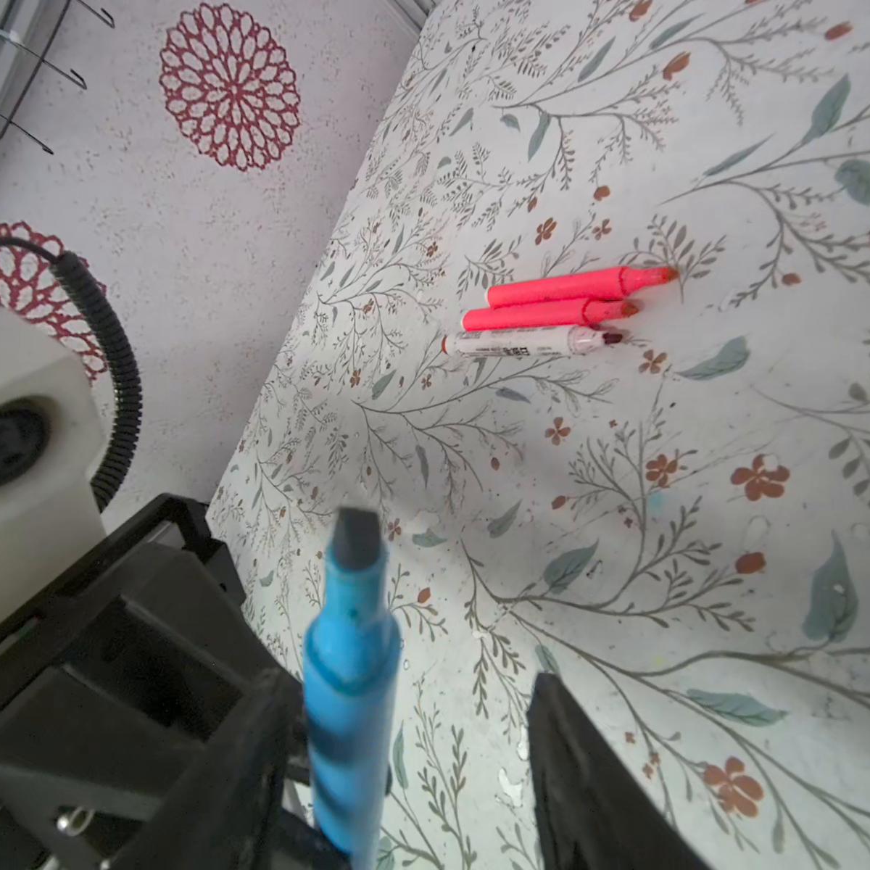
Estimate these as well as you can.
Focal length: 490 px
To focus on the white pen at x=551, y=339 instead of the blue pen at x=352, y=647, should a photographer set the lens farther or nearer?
farther
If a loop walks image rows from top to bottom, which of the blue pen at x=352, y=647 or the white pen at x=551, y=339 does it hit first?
the white pen
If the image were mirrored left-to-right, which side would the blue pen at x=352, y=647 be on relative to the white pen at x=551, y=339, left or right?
right
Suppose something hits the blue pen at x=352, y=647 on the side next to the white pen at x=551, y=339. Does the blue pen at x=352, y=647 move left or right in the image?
left
